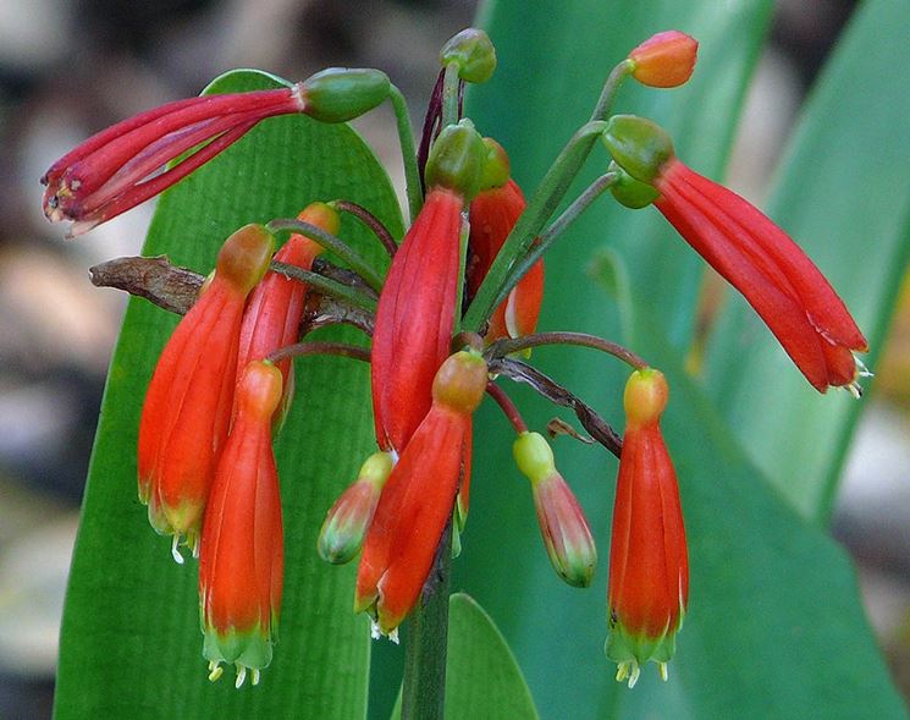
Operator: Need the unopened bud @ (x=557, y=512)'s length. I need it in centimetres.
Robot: Approx. 2.1 cm
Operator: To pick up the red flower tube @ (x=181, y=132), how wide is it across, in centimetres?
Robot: Approx. 0.9 cm
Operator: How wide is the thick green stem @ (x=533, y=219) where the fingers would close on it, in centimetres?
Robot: Approx. 0.3 cm
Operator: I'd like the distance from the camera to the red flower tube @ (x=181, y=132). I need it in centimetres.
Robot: Approx. 24.8 cm
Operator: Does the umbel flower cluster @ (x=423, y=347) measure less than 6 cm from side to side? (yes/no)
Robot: No
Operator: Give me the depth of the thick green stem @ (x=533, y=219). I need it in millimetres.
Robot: Approx. 246 mm
